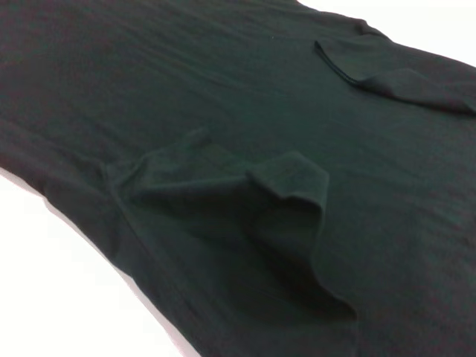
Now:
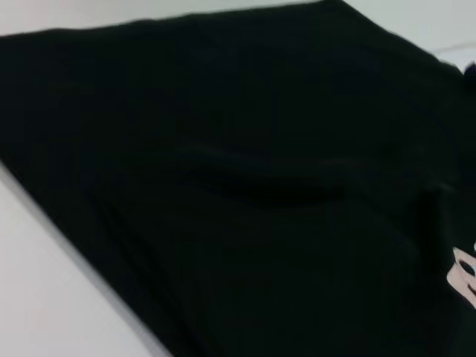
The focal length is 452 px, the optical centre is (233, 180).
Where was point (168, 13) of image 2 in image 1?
out of view
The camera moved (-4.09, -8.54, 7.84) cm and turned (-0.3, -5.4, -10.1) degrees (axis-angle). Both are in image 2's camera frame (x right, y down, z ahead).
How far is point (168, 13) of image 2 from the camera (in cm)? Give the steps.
Match in image 1: out of view, so can't triangulate
Depth by eye ≈ 53.7 cm
